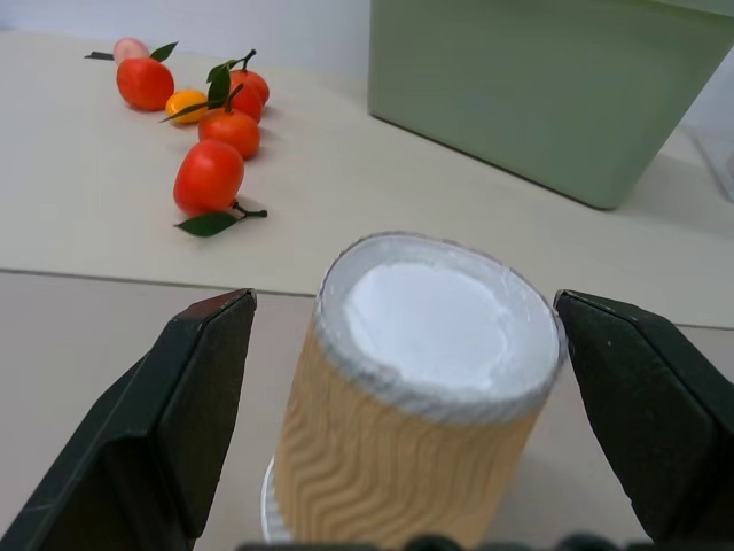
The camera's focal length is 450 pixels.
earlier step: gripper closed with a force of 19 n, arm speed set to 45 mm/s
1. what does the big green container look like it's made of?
it looks like it's made of smooth plastic.
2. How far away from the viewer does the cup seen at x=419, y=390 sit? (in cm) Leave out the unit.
8.3
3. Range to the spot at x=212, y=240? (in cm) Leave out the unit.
24.2
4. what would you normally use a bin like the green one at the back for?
it's normally used for storing or holding things.
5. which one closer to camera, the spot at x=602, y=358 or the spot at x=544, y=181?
spot at x=602, y=358
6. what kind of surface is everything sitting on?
it's a plain, light-coloured flat surface, like a tabletop, with a seam running across it.
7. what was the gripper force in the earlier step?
19 n
